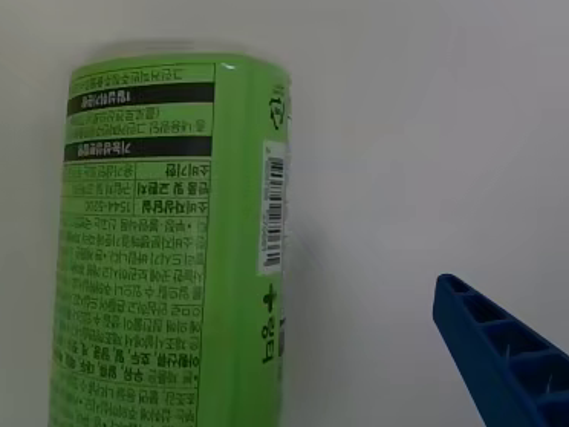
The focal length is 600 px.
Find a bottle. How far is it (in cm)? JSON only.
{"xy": [167, 354], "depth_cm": 13.9}
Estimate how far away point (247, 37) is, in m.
0.207
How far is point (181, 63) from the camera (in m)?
0.147
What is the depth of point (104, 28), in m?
0.210
